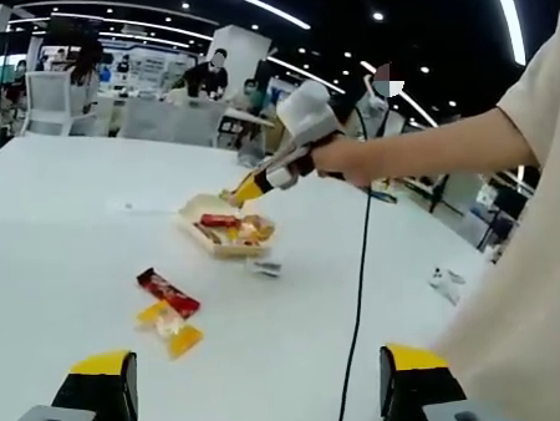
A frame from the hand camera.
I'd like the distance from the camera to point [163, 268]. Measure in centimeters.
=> It's about 38.2 centimeters away.
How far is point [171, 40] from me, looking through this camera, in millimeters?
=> About 4843 millimeters.
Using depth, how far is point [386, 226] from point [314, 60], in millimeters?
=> My estimate is 5604 millimeters.
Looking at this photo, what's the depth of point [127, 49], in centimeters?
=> That's 453.9 centimeters.
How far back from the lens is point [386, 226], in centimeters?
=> I'd estimate 101.3 centimeters.
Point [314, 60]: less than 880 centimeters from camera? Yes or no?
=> Yes.
